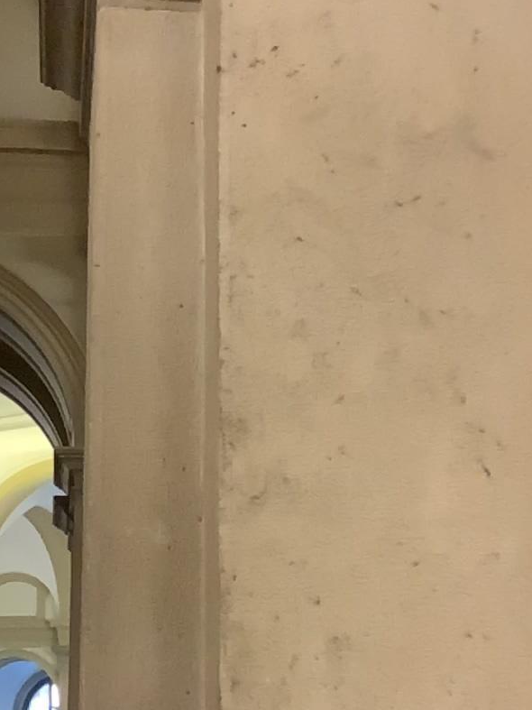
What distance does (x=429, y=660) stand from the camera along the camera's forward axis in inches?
77.7

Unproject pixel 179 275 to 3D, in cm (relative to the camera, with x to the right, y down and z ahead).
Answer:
(-14, -13, 230)

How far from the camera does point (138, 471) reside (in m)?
2.18

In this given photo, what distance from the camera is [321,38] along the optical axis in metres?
2.22

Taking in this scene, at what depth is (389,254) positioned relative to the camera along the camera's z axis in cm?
214

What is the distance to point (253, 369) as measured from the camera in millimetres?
2067

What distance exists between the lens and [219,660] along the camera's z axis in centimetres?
201

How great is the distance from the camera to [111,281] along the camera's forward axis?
2257 mm

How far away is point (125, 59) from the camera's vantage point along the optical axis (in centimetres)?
238

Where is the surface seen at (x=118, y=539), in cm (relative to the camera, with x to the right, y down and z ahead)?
(-22, 28, 214)

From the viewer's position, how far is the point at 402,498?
2.04 metres
